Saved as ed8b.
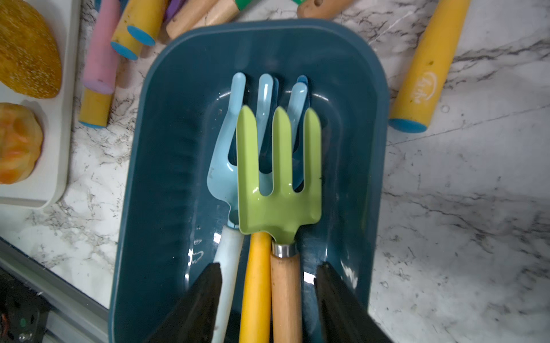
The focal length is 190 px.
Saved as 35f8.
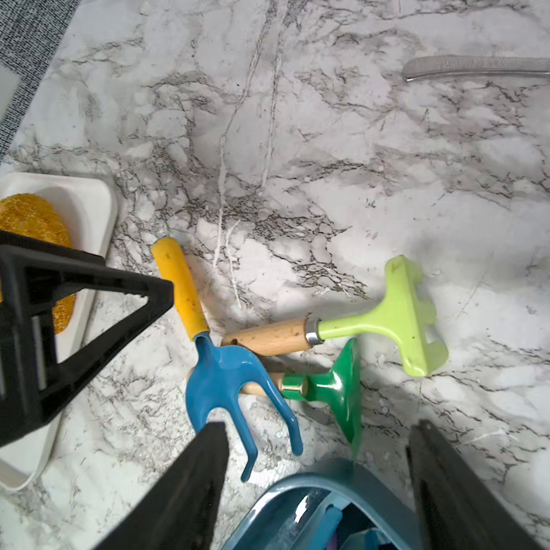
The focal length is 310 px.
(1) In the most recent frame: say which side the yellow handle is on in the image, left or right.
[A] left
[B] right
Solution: [A]
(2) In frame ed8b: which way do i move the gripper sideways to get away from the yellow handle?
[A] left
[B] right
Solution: [A]
